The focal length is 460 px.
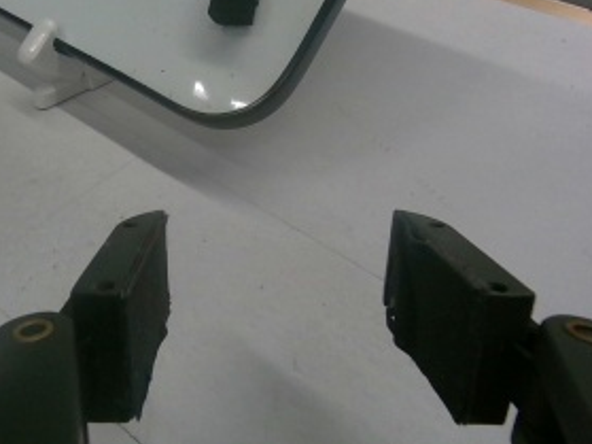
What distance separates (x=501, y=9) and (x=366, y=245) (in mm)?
270

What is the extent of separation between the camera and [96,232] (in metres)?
0.164

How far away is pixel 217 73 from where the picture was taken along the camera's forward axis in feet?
0.561

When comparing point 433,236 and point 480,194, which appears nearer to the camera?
point 433,236

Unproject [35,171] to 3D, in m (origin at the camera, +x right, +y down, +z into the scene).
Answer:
(-0.109, -0.021, 0.180)

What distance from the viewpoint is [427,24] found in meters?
0.325

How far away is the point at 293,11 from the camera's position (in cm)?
16.7

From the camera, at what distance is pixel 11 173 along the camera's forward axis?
0.177 m

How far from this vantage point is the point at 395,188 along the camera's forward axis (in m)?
0.208

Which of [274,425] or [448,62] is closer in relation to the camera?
[274,425]

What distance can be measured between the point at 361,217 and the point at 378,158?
0.135 feet

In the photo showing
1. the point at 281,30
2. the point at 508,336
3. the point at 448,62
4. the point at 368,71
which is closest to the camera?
the point at 508,336

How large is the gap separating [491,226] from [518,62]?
15.5 cm

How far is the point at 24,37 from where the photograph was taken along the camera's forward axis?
245mm

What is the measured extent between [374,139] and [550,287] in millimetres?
97

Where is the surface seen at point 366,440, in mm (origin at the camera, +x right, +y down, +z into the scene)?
(19, 61, 132)

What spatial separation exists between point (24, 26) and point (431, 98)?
211 mm

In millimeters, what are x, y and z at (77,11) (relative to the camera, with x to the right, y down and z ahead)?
(-96, -93, 192)

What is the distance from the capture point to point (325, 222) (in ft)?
0.611

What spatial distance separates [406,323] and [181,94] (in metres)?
0.124

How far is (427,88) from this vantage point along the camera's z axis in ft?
0.884

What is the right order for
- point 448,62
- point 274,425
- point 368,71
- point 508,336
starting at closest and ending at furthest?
point 508,336, point 274,425, point 368,71, point 448,62

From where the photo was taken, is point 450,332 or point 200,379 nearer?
point 450,332
